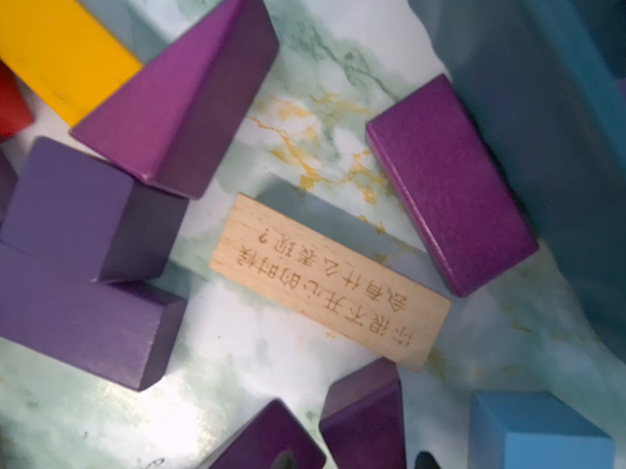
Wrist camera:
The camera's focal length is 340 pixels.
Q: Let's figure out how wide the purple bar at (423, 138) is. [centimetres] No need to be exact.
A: ~3 centimetres
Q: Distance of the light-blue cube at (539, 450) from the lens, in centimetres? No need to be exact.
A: ~10 centimetres
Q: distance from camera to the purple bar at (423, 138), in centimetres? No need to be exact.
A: ~11 centimetres
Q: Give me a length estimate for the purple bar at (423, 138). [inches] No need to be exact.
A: ~2 inches
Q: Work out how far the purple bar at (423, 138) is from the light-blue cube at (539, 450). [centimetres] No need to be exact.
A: ~9 centimetres
